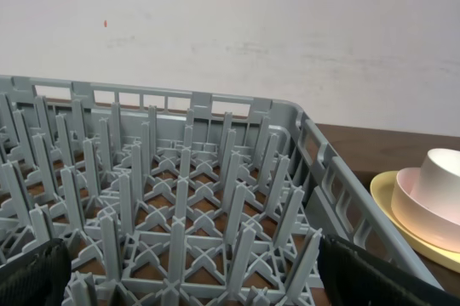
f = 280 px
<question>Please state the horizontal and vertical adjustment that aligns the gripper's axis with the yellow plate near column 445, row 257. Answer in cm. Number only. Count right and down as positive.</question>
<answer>(+27.3, +15.8)</answer>
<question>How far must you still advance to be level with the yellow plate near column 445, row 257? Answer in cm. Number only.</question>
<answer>14.5</answer>
